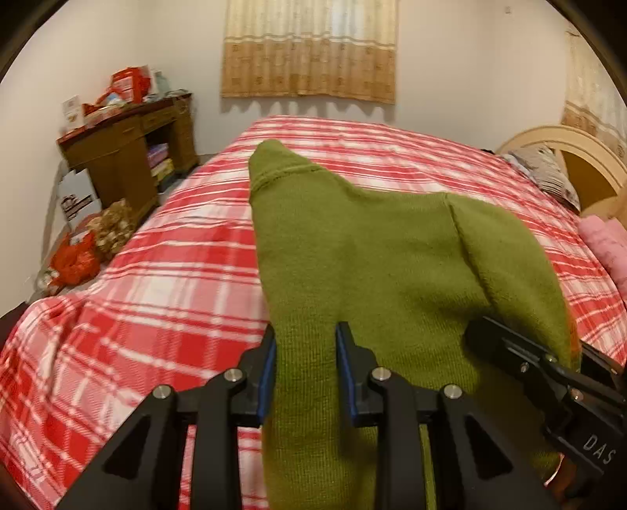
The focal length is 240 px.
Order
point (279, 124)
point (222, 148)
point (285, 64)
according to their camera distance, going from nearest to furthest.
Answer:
point (279, 124)
point (285, 64)
point (222, 148)

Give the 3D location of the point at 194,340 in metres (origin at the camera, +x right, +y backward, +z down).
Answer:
(-0.111, -0.213, 0.072)

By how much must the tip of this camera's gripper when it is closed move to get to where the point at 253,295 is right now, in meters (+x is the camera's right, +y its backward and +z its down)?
(-0.058, -0.129, -0.004)

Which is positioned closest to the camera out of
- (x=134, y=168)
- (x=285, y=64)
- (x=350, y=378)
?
(x=350, y=378)

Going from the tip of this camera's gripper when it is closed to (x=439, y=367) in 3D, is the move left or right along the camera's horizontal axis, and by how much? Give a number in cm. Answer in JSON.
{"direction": "right", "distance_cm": 7.5}

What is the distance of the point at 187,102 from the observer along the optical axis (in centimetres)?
158.2

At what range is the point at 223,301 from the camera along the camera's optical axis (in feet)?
0.822

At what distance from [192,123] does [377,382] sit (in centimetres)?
254.5

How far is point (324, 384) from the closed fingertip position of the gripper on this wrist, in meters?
0.041

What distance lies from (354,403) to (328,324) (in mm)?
44

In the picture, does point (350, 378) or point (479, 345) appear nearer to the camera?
point (350, 378)

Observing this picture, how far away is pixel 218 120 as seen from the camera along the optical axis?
6.087 ft

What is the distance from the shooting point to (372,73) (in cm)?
148.1

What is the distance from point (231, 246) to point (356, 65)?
2.073 m

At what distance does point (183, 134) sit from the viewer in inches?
66.74

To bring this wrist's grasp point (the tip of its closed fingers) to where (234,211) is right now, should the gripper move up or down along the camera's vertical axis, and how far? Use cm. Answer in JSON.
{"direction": "up", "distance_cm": 12.7}

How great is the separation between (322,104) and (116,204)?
180.6cm

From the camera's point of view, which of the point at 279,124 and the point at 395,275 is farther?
the point at 279,124

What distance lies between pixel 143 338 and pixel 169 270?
100 mm

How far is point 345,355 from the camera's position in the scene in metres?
0.089

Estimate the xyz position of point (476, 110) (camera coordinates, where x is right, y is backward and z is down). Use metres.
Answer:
(1.696, -1.535, -1.562)

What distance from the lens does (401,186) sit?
0.515 m

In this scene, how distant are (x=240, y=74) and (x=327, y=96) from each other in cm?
79.6

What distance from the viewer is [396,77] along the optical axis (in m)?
1.512

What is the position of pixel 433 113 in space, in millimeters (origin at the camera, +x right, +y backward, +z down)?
(1199, -1687, -1445)

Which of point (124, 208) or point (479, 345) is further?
point (124, 208)

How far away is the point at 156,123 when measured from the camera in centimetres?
127.9
